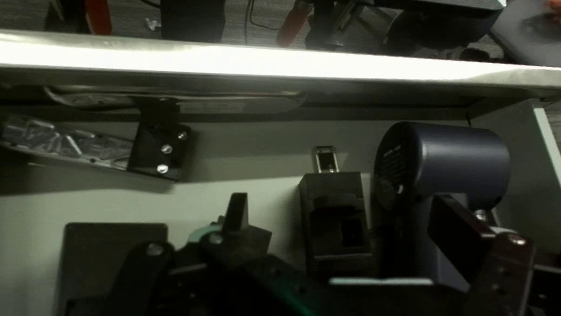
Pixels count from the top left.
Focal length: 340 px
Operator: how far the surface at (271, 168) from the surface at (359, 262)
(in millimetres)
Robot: Roughly 83 mm.
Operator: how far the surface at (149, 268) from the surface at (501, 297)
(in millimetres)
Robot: Roughly 92 mm.
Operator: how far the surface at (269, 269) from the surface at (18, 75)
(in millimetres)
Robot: Roughly 139 mm.
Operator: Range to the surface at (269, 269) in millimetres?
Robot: Roughly 92 mm.
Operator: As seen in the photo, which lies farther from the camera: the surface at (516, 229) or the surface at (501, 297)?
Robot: The surface at (516, 229).
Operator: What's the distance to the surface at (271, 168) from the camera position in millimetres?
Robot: Roughly 235 mm.
